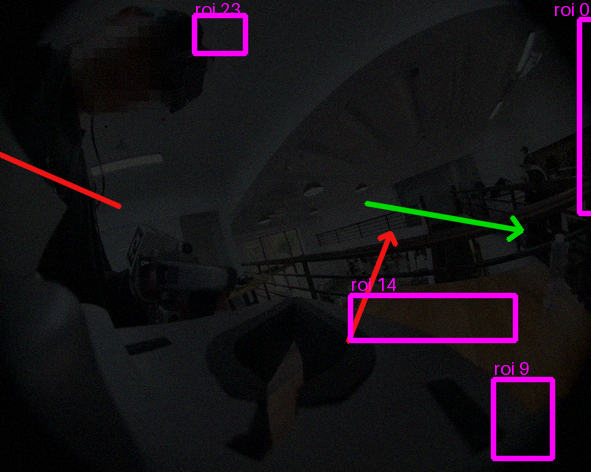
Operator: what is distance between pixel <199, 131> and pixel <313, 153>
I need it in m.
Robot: 2.83
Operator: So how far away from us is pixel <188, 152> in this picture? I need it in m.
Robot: 2.08
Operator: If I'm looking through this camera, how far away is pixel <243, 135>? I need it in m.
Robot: 1.71
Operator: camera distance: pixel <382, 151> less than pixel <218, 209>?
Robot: No
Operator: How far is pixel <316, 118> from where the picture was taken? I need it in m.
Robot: 0.90
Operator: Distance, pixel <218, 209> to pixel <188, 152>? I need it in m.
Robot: 1.30
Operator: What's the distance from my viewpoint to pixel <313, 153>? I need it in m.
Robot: 3.57
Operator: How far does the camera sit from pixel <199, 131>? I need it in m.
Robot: 1.79
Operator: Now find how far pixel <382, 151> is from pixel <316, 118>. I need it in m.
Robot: 5.09
